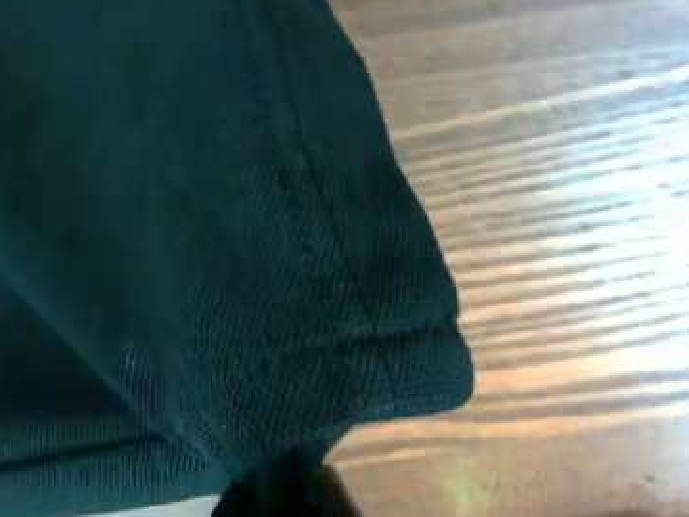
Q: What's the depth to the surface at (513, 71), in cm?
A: 19.0 cm.
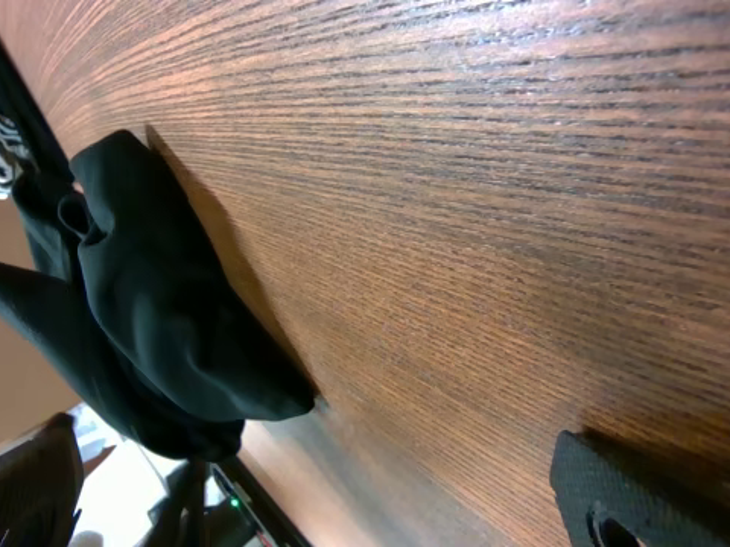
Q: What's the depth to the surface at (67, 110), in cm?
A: 34.1 cm.
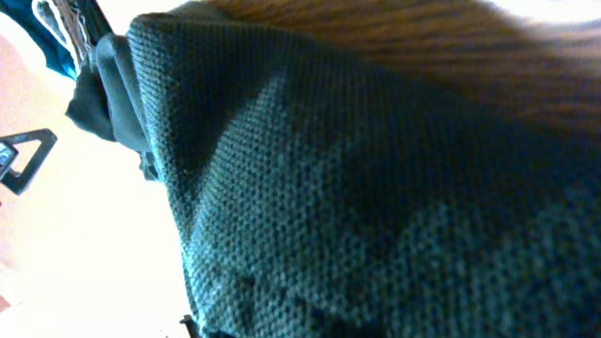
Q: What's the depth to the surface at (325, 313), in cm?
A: 5.7 cm.
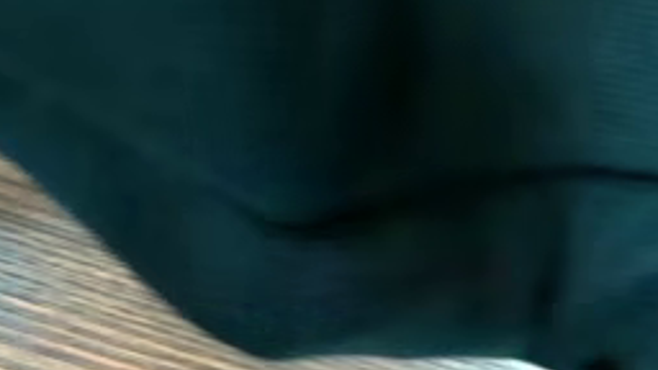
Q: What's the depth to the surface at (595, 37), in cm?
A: 8.7 cm.
